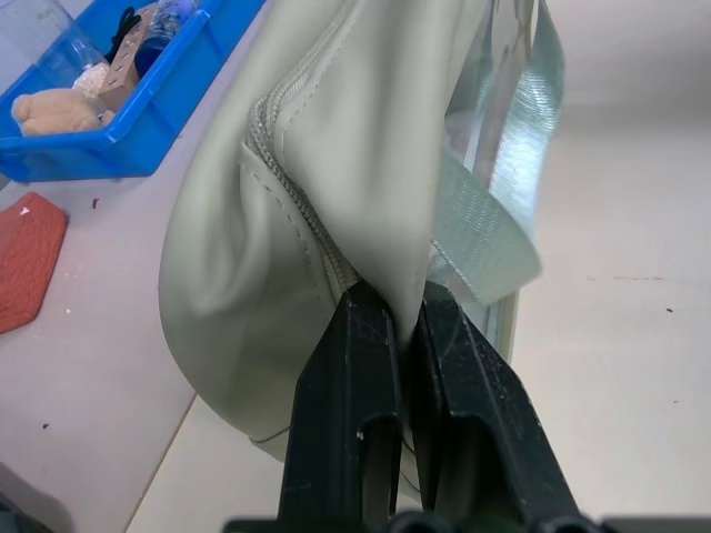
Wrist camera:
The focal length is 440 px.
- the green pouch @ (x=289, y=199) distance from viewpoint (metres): 0.09
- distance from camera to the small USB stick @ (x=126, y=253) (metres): not found
